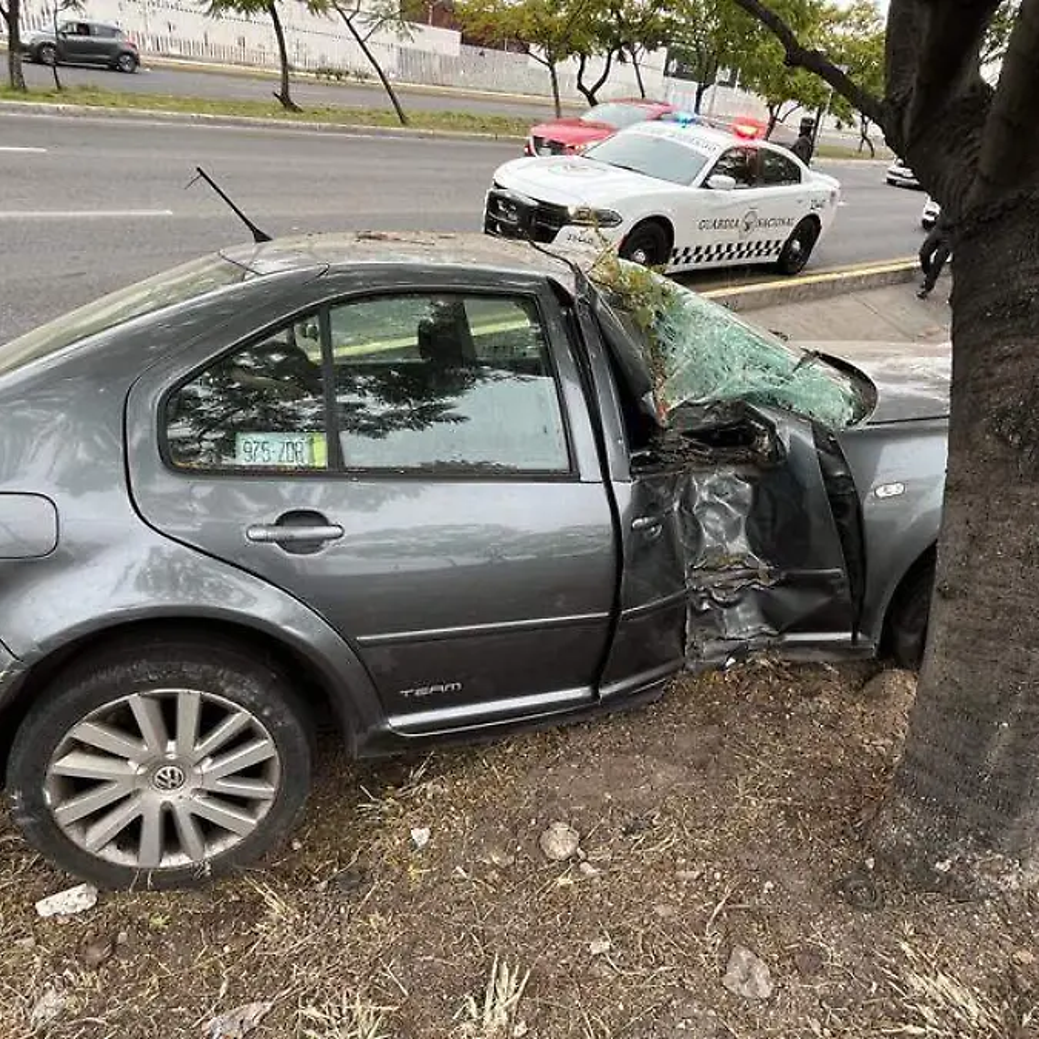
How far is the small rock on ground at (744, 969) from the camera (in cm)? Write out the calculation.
Endpoints: (747, 948), (747, 999)
True span ≈ 11.5 cm
Span in pixels = 999 − 948 = 51 px
Focal length ≈ 940 px
Depth = focal length × true span / span in pixels = 940 × 11.5 / 51 = 212.0 cm
